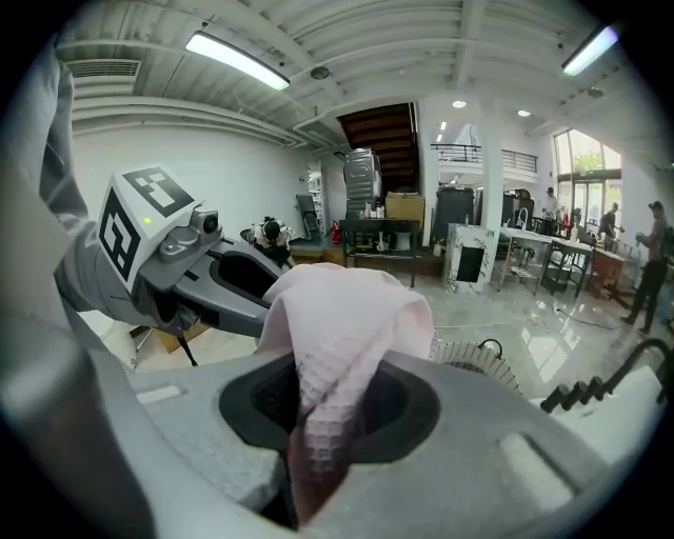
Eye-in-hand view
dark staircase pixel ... column 380, row 124
